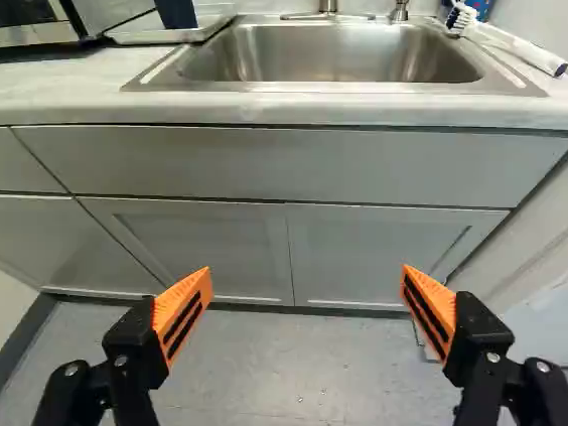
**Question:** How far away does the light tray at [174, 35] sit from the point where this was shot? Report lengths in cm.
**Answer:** 53.2 cm

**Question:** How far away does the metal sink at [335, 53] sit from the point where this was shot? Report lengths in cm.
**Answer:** 67.3 cm

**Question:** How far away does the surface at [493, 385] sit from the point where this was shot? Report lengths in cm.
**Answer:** 8.5 cm

